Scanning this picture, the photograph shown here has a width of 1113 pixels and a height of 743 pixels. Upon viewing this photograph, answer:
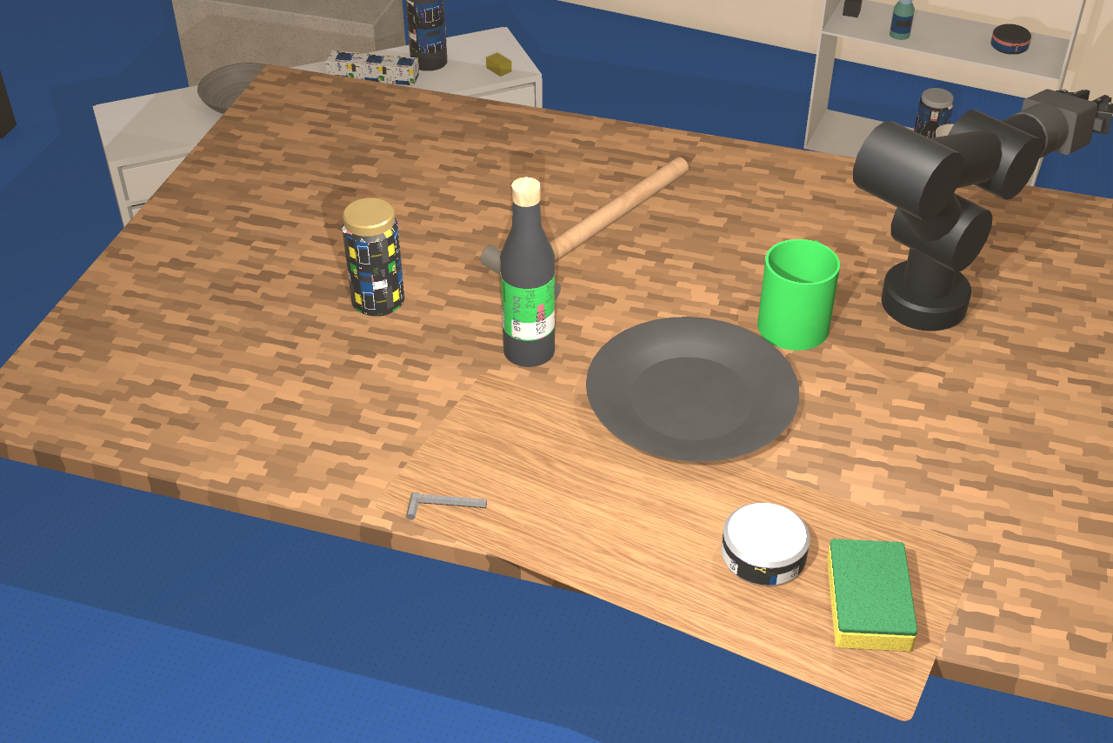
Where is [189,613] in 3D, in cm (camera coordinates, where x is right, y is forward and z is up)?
(-63.4, 245.5, -41.9)

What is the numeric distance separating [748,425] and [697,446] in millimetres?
67

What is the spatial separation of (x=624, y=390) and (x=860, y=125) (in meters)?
2.21

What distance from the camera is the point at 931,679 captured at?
2.35 metres

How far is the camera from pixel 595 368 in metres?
1.60

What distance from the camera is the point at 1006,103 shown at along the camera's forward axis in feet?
12.06

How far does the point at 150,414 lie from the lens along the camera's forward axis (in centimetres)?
157.4

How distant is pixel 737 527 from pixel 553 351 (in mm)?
349

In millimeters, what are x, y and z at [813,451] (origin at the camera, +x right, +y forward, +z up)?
(277, 1530, -86)

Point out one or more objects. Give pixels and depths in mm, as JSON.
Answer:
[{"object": "can", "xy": [765, 544], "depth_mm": 1386}, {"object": "jar", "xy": [373, 257], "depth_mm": 1631}]

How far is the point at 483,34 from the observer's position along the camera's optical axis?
300.3cm

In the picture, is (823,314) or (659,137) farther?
(659,137)

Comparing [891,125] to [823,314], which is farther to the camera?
[823,314]

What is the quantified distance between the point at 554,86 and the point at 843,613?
8.579ft

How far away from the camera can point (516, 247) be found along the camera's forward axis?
60.26 inches

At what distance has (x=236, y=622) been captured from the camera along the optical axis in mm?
2441

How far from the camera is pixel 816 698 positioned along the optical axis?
232.5cm

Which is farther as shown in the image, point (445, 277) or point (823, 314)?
point (445, 277)
